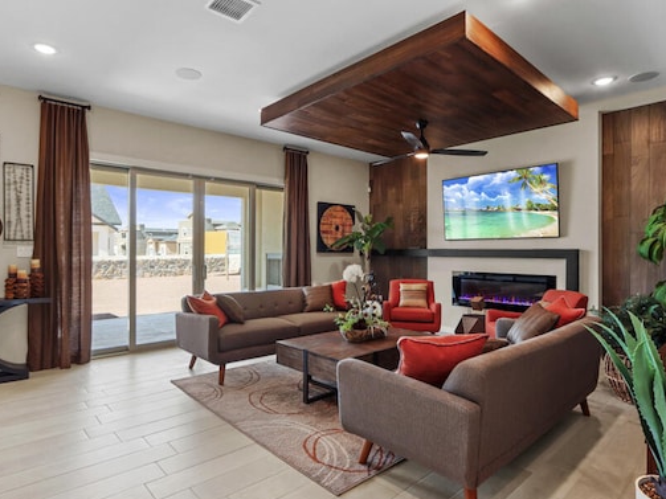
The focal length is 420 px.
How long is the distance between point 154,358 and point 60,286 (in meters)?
1.30

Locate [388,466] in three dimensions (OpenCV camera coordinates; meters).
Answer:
(0.33, 1.28, 2.47)

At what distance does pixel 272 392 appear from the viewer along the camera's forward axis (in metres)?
3.74

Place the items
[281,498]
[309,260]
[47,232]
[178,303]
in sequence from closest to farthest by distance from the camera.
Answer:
[281,498], [47,232], [178,303], [309,260]

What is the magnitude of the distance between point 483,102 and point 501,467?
3053 mm

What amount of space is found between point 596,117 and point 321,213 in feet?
13.4

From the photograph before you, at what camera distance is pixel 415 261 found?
7.18 meters

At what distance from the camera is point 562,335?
8.63 ft

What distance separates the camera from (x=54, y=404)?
11.4 ft

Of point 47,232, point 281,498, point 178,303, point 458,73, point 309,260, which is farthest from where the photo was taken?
point 309,260

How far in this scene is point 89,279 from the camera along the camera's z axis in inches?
187

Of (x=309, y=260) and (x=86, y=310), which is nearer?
(x=86, y=310)

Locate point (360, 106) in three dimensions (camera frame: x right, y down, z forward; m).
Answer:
(0.26, -1.36, 4.00)

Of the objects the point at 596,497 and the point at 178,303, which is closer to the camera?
the point at 596,497

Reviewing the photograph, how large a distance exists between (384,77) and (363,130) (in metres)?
1.49

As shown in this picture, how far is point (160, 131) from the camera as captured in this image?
5.44m

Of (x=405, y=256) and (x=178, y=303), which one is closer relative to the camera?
(x=178, y=303)

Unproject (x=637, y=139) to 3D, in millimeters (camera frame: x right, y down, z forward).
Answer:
(3451, -1248, 4785)

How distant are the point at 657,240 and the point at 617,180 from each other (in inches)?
42.7

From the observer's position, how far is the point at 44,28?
323cm

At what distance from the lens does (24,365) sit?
4.28 meters

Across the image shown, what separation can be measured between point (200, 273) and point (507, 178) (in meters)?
4.39

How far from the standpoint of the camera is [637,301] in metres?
3.70
